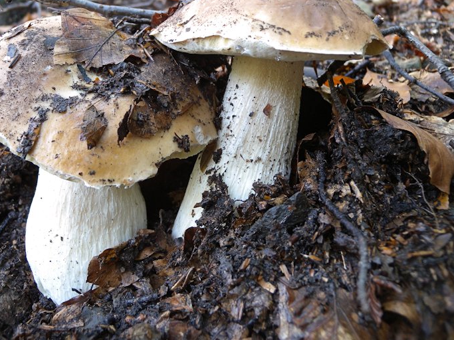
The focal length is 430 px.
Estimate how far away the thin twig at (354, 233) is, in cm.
28.9
